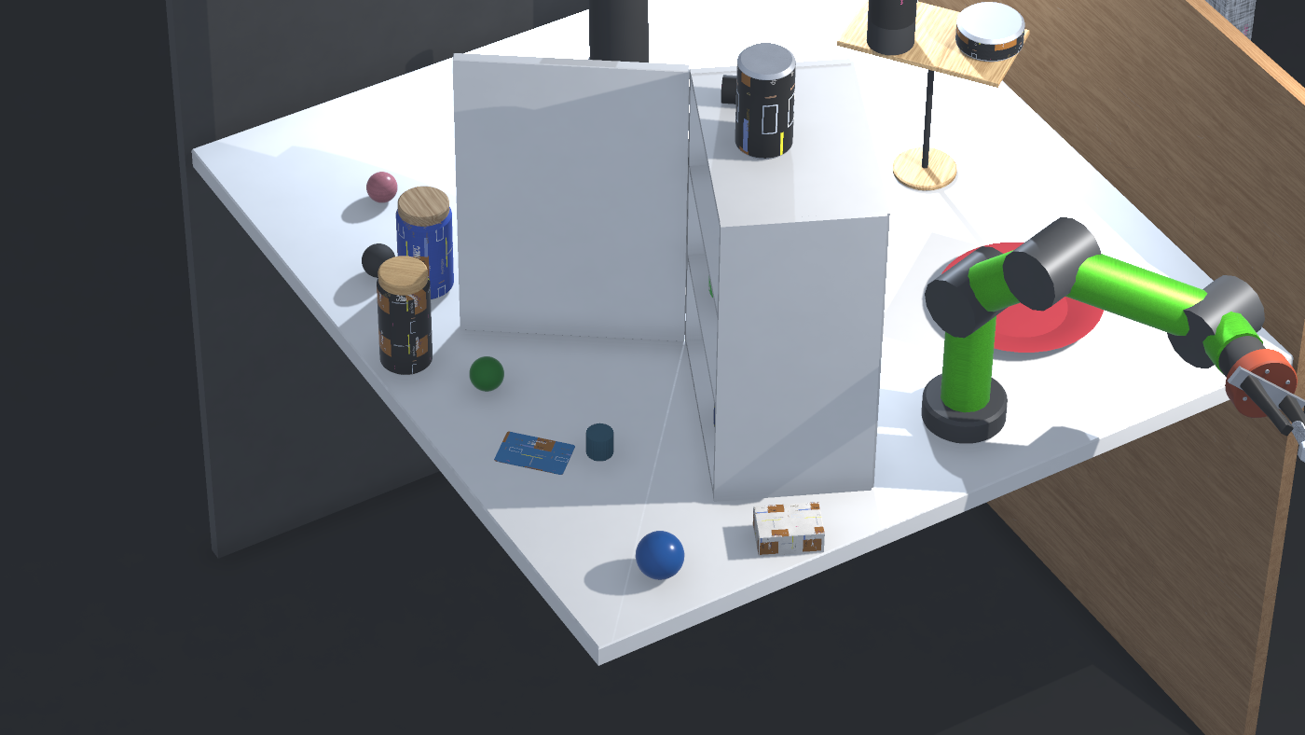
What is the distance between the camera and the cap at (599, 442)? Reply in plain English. That's 509 cm.
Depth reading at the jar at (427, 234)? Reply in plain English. Looks like 525 cm.
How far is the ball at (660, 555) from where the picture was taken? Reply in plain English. 492 cm from the camera.
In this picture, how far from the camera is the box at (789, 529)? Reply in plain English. Somewhere near 498 cm.
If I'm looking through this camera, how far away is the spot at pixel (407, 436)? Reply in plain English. Depth: 609 cm.
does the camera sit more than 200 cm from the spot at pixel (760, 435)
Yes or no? Yes.
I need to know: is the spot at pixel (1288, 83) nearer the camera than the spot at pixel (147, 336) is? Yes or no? Yes.
